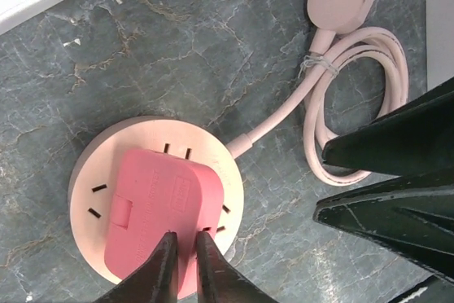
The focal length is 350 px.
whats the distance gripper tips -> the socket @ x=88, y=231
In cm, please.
6.4
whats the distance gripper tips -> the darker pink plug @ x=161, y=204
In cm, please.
2.0
